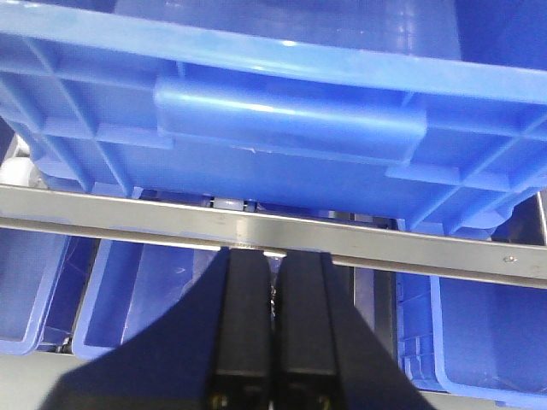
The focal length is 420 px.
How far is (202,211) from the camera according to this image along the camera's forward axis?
306mm

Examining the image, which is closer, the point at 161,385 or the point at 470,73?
the point at 161,385

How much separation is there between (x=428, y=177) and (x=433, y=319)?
18.55 inches

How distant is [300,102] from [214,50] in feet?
0.126

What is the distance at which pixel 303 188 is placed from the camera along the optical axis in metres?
0.240

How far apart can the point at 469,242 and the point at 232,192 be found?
175 mm

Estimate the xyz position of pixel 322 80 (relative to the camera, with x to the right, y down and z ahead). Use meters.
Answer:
(0.021, -0.038, 0.151)

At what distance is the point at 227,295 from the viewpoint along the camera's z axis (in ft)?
0.307

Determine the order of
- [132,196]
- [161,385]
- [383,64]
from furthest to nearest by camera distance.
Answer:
[132,196] > [383,64] > [161,385]

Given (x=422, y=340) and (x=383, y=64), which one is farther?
(x=422, y=340)

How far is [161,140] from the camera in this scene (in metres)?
0.201

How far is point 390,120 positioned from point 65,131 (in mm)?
147

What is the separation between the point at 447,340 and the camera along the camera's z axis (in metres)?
0.795

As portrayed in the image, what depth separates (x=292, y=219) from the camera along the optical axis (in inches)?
11.75

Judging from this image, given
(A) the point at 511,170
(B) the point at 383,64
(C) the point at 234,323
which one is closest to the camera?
(C) the point at 234,323

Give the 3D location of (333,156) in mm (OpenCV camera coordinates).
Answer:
(30, -13, 182)

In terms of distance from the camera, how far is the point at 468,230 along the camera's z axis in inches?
11.44

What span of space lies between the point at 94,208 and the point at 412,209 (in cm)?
21.7

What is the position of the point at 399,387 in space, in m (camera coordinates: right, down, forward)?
(0.021, 0.032, 0.067)

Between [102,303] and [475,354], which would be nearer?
[102,303]

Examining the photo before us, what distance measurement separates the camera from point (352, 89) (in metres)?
0.161

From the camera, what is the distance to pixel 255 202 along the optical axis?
278mm

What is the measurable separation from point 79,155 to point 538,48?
0.329 metres
